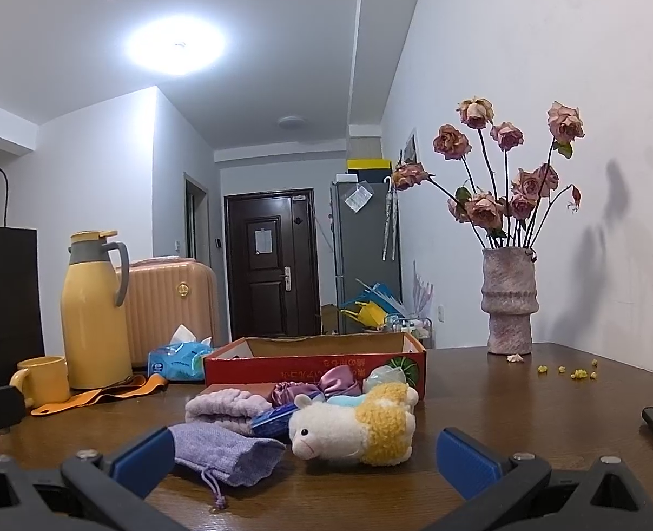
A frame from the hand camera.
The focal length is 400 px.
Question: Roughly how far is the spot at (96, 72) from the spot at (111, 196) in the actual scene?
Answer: about 1.07 metres

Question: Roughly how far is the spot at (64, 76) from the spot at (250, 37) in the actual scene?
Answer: about 1.50 metres

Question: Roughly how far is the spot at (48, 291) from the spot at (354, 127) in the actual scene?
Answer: about 3.33 metres

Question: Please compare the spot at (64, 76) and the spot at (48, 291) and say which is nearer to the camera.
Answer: the spot at (64, 76)

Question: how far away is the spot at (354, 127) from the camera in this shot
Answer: about 4.05 metres

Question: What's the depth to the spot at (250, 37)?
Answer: about 2.57 metres

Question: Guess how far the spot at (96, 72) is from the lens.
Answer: about 2.55 metres

